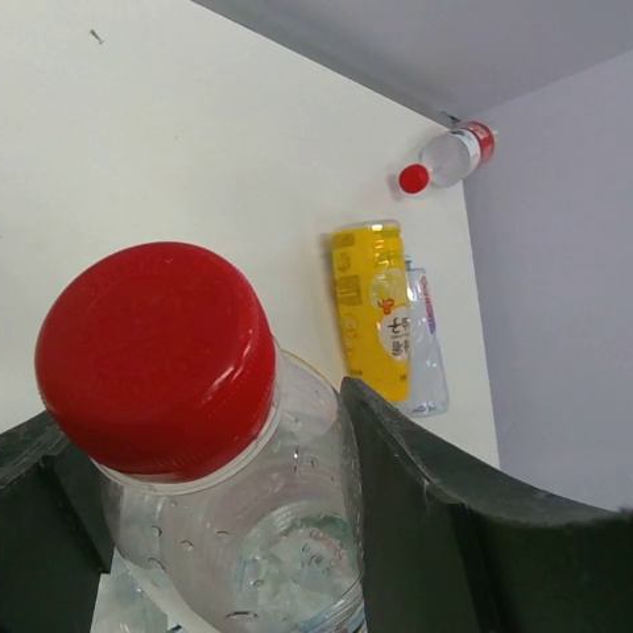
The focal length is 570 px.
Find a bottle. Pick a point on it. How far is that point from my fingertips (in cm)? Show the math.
Where the fingertips would meet: pixel (236, 386), depth: about 14.9 cm
Bottle: pixel (454, 154), depth: about 70.3 cm
Ahead = object depth - fingertip depth = 70.3 - 14.9 = 55.4 cm
Right of the fingertips: about 25.1 cm
Down from the fingertips: about -22.4 cm
Total distance = sqrt(ahead^2 + right^2 + down^2) = sqrt(55.4^2 + 25.1^2 + (-22.4)^2) = 64.8 cm
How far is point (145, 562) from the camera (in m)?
0.118
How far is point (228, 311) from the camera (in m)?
0.083
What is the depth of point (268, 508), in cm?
11.3
